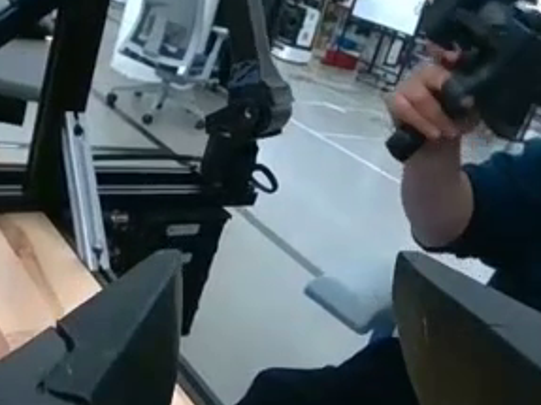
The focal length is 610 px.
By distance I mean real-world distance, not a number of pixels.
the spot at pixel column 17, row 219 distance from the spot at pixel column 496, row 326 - 55cm.
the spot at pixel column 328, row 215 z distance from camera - 295cm.
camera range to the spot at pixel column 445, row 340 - 9cm.
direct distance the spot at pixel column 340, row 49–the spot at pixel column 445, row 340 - 470cm.
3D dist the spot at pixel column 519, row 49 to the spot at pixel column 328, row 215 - 250cm.
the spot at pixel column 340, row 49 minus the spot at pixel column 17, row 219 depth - 404cm.
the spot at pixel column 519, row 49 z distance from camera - 45cm.
